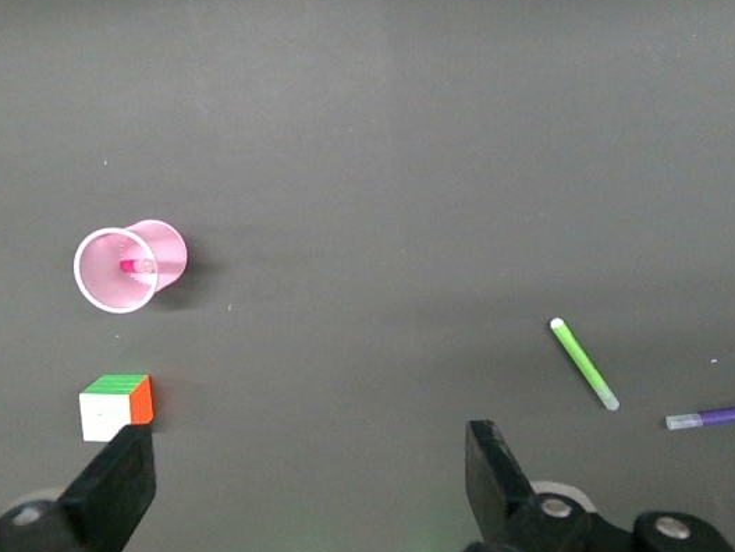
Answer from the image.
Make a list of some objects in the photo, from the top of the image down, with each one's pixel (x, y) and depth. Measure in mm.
- pink cup: [119, 271], 618 mm
- green marker: [561, 331], 622 mm
- rubik's cube: [110, 403], 627 mm

